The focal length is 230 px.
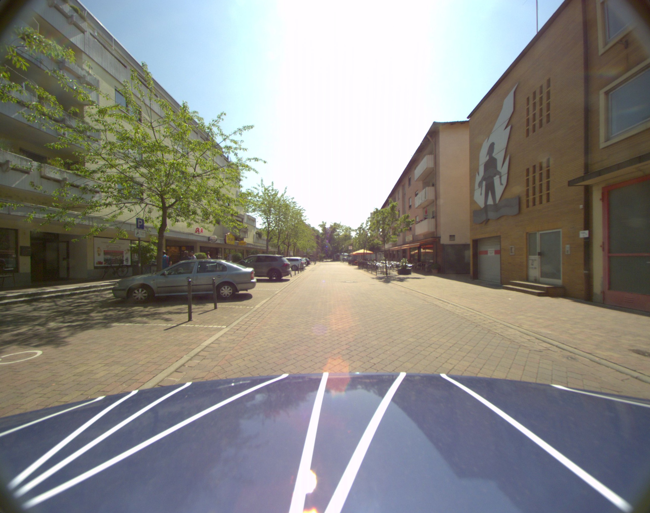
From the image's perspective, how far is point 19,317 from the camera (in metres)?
6.11

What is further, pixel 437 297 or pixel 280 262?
pixel 280 262

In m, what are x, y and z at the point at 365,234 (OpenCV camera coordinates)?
(5.49, -3.47, 32.16)

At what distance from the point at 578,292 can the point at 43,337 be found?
1432 cm

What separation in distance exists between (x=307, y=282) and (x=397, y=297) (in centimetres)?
675

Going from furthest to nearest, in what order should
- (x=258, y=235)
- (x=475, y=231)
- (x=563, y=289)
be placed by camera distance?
(x=258, y=235)
(x=475, y=231)
(x=563, y=289)

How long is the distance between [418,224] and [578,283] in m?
16.1

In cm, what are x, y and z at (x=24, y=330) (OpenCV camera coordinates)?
(-682, 161, 517)

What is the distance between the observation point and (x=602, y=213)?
6675mm

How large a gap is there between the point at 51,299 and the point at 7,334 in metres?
4.30

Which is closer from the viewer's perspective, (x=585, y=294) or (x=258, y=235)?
(x=585, y=294)

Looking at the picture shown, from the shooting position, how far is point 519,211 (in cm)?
989

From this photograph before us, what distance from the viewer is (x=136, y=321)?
585cm

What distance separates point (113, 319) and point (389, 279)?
14814mm

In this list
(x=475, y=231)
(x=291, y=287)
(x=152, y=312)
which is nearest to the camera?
(x=152, y=312)

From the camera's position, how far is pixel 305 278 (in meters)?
16.8

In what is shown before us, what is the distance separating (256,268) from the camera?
13763mm

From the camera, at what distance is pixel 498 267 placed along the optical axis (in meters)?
12.0

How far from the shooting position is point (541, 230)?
8851mm

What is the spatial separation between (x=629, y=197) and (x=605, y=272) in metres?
2.11

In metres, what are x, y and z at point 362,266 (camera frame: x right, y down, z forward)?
(4.41, 0.92, 27.47)

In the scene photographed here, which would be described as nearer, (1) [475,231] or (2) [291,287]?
(2) [291,287]

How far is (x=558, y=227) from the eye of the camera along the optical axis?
26.6ft
